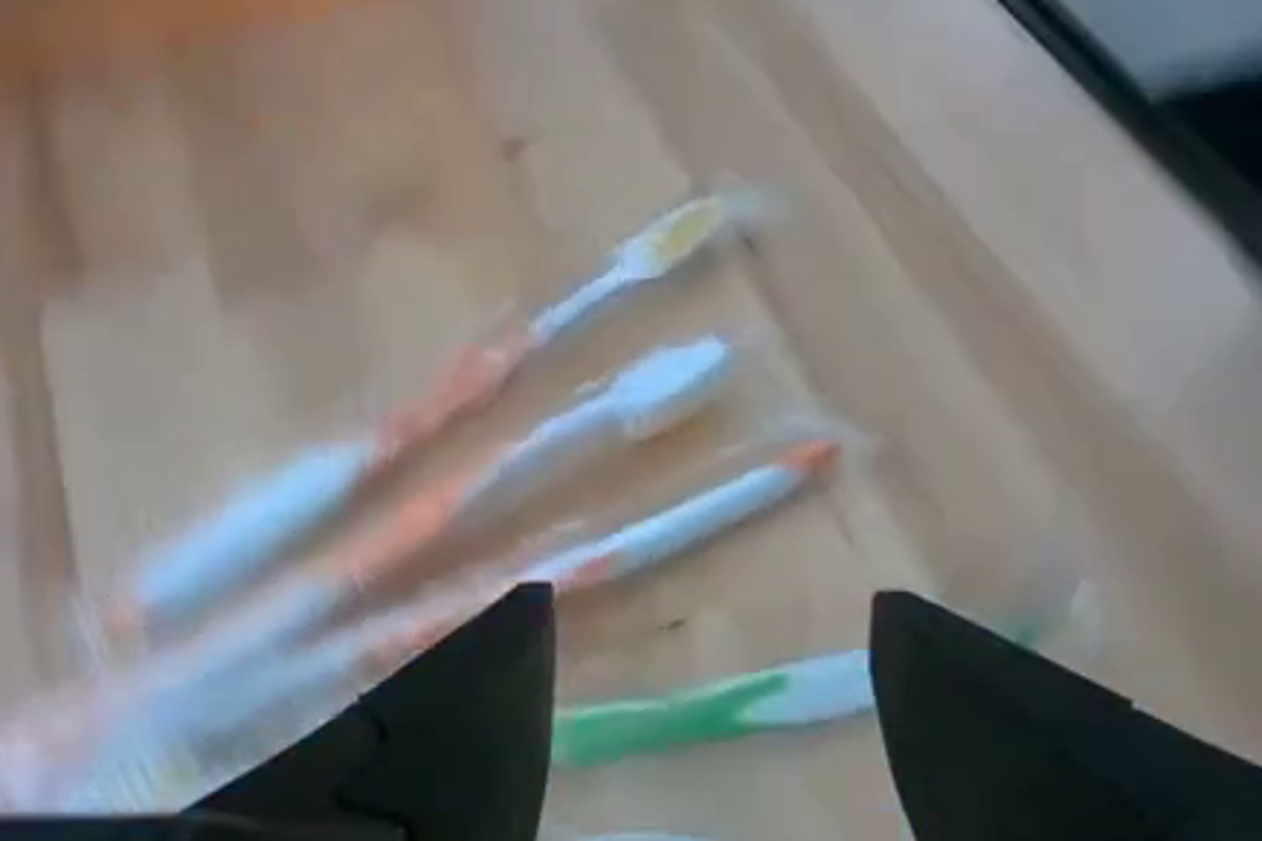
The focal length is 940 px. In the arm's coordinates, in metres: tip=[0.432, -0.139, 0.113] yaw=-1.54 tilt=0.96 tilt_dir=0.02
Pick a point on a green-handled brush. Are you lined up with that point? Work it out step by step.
Green-handled brush: pixel (709, 711)
Where the gripper would land if lowered straight down: (678, 829)
Offset right in the image ≈ 0.008 m
Offset up in the image ≈ 0.023 m
Image right, in the arm's axes = (cos(yaw), sin(yaw)) = (cos(-1.54), sin(-1.54)) = (0.031, -1.000)
Image up, in the arm's axes = (-sin(yaw), cos(yaw)) = (1.000, 0.031)
Move = offset right * image right + offset up * image up = 0.008 * (0.031, -1.000) + 0.023 * (1.000, 0.031) = (0.023, -0.007) m
Target = tip + move = (0.432, -0.139) + (0.023, -0.007) = (0.455, -0.146) m
Distance to move = sqrt(0.023^2 + (-0.007)^2) = 0.024 m
Lined up (within 0.02 m)? 0.024 >= 0.02, so no
